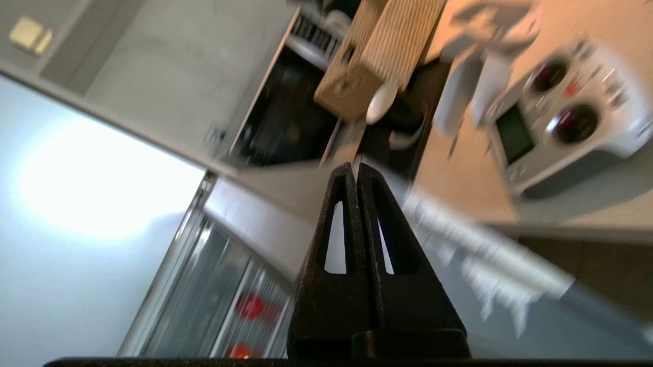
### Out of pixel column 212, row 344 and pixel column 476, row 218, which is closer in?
pixel column 476, row 218

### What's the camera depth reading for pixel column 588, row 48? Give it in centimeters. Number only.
37.6

